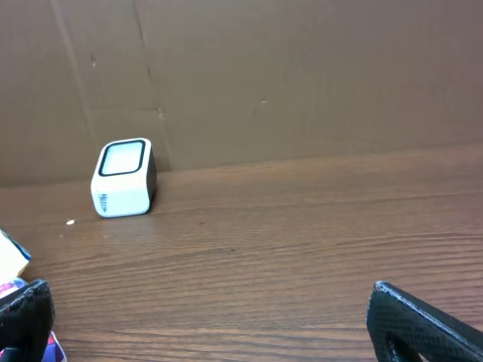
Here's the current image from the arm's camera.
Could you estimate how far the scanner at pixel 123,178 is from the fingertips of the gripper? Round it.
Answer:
Approx. 17 in.
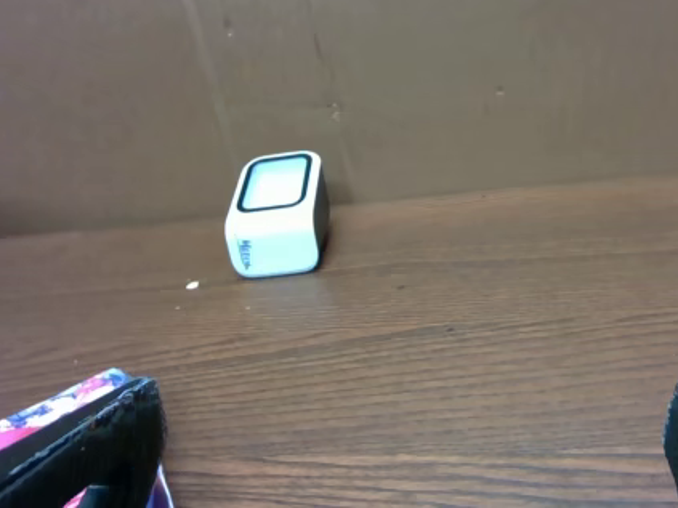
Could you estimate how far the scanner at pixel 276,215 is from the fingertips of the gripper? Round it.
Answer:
Approx. 17 in.
